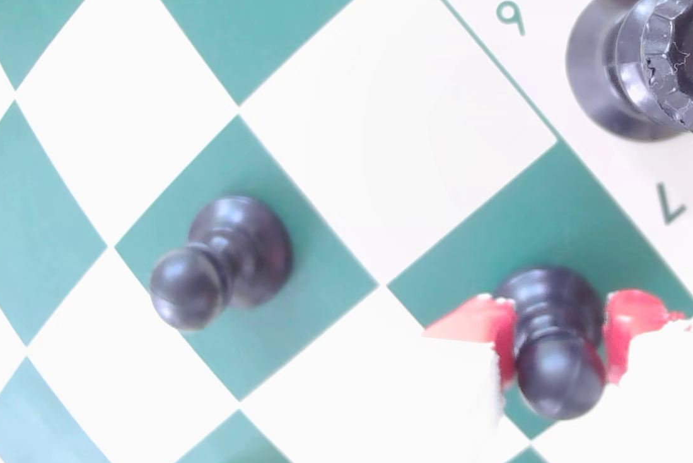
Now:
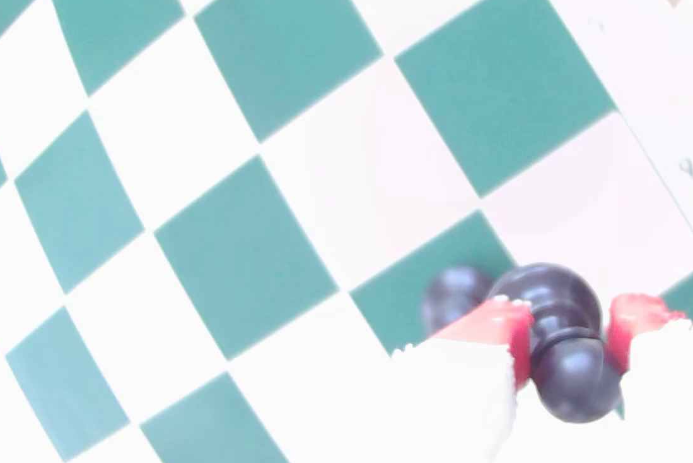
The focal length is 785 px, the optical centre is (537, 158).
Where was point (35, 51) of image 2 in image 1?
out of view
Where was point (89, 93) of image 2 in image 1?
out of view
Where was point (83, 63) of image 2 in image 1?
out of view
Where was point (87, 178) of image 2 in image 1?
out of view
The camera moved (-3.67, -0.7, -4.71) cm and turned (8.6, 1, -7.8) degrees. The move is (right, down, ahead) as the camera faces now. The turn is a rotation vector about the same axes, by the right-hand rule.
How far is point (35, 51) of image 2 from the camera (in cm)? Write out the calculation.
Same point in image 1: out of view, so can't triangulate
Depth by eye: about 16.9 cm
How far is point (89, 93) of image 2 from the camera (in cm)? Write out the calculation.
Same point in image 1: out of view, so can't triangulate
Depth by eye: about 16.9 cm
